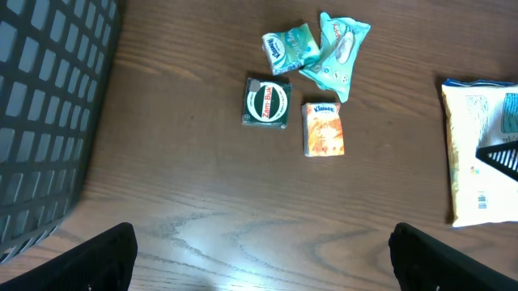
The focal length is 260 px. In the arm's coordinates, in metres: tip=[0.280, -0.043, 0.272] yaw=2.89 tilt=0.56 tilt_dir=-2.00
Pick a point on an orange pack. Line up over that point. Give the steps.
Orange pack: pixel (322, 124)
Where the gripper would land: (238, 188)
Error right in the image ≈ 0.111 m
Error up in the image ≈ 0.087 m
Image right, in the arm's axes = (cos(yaw), sin(yaw)) = (cos(2.89), sin(2.89)) = (-0.969, 0.249)
Image up, in the arm's axes = (-sin(yaw), cos(yaw)) = (-0.249, -0.969)
Move = error right × image right + error up × image up = 0.111 × (-0.969, 0.249) + 0.087 × (-0.249, -0.969) = (-0.129, -0.057) m
New position = tip + move = (0.280, -0.043) + (-0.129, -0.057) = (0.151, -0.100) m
Length of the move = √((-0.129)² + (-0.057)²) = 0.141 m
Lined up before moving (within 0.02 m)? 0.141 ≥ 0.02, so no
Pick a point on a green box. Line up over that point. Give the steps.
Green box: pixel (269, 93)
Where the gripper would land: (238, 188)
Error right in the image ≈ 0.039 m
Error up in the image ≈ 0.131 m
Image right, in the arm's axes = (cos(yaw), sin(yaw)) = (cos(2.89), sin(2.89)) = (-0.969, 0.249)
Image up, in the arm's axes = (-sin(yaw), cos(yaw)) = (-0.249, -0.969)
Move = error right × image right + error up × image up = 0.039 × (-0.969, 0.249) + 0.131 × (-0.249, -0.969) = (-0.070, -0.117) m
New position = tip + move = (0.280, -0.043) + (-0.070, -0.117) = (0.210, -0.160) m
Length of the move = √((-0.070)² + (-0.117)²) = 0.136 m
Lined up before moving (within 0.02 m)? 0.136 ≥ 0.02, so no
